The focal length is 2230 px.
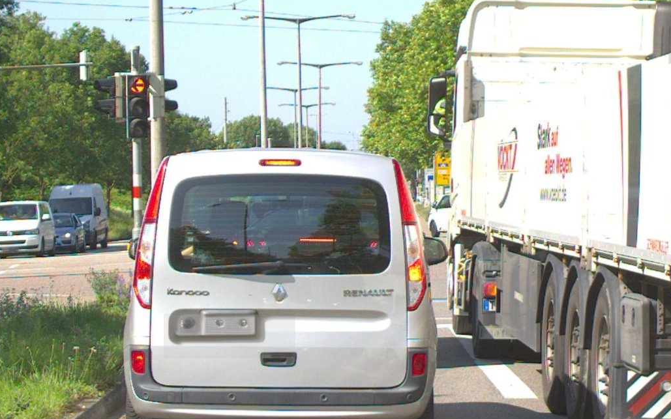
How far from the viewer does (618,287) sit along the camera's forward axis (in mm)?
13620

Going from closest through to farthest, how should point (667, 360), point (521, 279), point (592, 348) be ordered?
point (667, 360) → point (592, 348) → point (521, 279)

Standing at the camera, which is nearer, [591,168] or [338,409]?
[338,409]

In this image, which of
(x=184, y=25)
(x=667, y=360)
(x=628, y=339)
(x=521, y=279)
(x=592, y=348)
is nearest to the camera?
(x=667, y=360)

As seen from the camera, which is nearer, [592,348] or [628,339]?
[628,339]

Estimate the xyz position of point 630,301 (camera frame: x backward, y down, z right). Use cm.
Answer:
(-1285, 53, 170)

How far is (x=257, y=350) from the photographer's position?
39.8ft

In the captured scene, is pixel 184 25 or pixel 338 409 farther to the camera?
pixel 184 25

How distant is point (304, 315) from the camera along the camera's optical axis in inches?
477

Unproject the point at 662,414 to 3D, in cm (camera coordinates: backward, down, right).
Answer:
(-1250, 114, 183)

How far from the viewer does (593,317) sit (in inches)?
582

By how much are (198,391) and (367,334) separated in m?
0.97

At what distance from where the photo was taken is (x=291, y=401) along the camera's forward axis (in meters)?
12.1

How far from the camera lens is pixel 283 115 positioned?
222 ft

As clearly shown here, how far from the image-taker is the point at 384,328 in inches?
479

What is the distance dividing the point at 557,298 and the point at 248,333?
4.65 meters

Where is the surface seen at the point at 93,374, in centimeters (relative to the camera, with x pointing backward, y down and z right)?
(-1592, 117, -172)

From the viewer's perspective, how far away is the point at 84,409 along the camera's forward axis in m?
14.2

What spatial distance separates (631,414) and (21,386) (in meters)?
3.77

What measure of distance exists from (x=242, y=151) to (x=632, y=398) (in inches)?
103

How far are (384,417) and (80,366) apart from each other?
4682 mm

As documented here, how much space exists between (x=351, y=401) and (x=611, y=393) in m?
2.30

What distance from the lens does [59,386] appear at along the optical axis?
1426 cm
